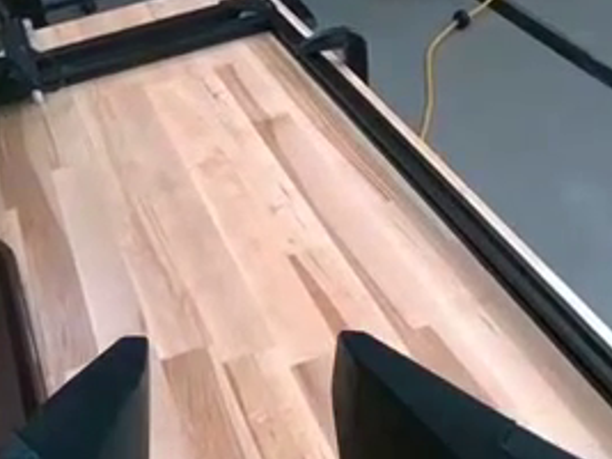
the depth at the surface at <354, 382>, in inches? The surface at <354, 382> appears at a camera distance of 3.6 inches.
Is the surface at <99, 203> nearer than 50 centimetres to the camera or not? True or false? False.
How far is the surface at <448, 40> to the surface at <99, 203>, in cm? The real-world distance between the surface at <448, 40> and the surface at <99, 203> is approximately 212.4 centimetres.
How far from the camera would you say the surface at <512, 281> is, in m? The surface at <512, 281> sits 0.614 metres from the camera.
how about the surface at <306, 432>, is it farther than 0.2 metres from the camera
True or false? True.
